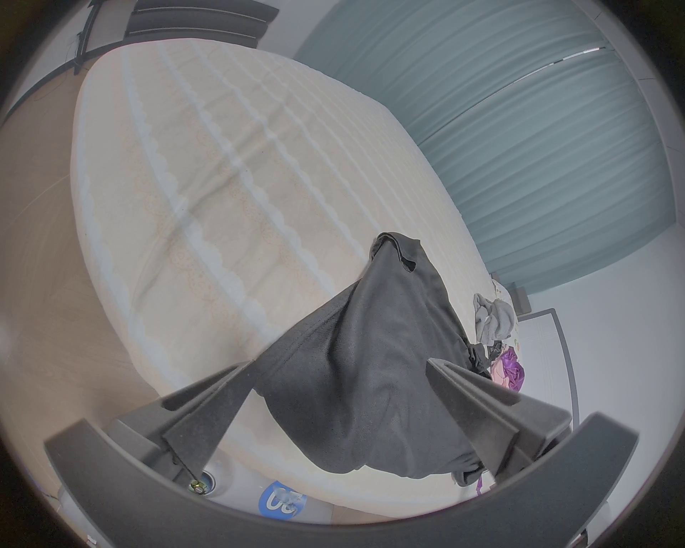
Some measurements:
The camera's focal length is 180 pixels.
Between the spot at pixel (316, 187) and the spot at pixel (445, 305), what's closest to the camera?

the spot at pixel (316, 187)

The spot at pixel (355, 195) from the spot at pixel (375, 219), distance? Report lengths in m. Roughly is fine.

0.05 meters

Which is closer to where the photo was taken from, the spot at pixel (375, 219) or the spot at pixel (288, 191)?

the spot at pixel (288, 191)

Does the spot at pixel (355, 195) sit beyond the 0.2 meters mark from the camera?

yes

The spot at pixel (416, 194): more than 1 meter from the lens or not?

no

Distance, the spot at pixel (349, 117) to the spot at pixel (416, 194)? Report lengths in m. Roughly is fine.

0.29 meters

What's the as-the-crow-flies distance from the spot at pixel (445, 305) to the spot at pixel (288, 191)? Report lengths in m. Roughly is fine.

0.36 meters

